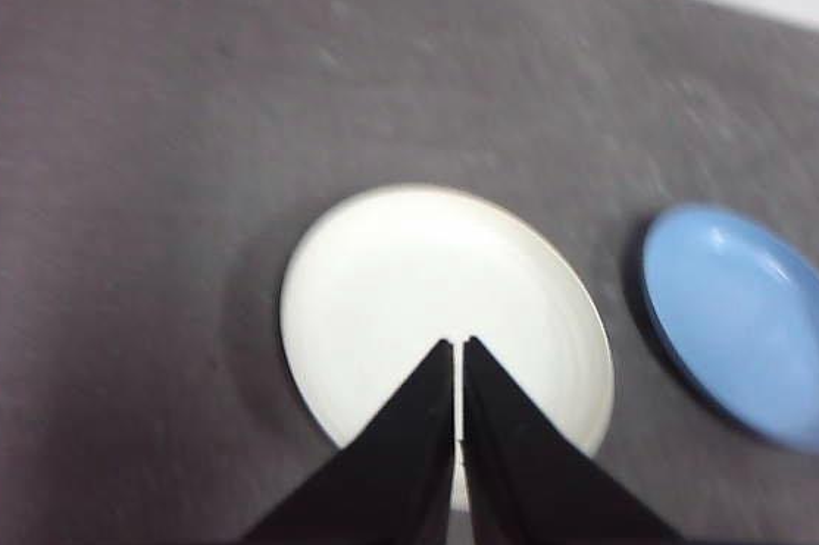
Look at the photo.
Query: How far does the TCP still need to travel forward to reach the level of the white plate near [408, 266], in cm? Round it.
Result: 28
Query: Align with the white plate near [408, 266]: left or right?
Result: left
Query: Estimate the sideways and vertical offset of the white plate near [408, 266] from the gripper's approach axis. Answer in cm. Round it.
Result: 3 to the left, 12 down
